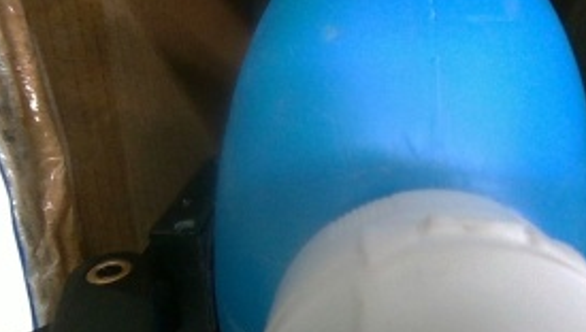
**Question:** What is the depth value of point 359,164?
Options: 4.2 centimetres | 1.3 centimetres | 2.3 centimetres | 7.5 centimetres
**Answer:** 7.5 centimetres

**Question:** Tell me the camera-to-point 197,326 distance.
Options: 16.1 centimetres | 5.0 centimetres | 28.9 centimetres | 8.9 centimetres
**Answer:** 8.9 centimetres

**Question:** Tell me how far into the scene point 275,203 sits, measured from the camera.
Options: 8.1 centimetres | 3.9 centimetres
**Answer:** 8.1 centimetres

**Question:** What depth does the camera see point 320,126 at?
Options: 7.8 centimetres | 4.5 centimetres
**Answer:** 7.8 centimetres

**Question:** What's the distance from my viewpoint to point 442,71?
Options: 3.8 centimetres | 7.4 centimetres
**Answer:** 7.4 centimetres

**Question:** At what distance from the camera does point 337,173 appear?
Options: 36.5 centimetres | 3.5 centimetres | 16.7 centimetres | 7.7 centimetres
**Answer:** 7.7 centimetres

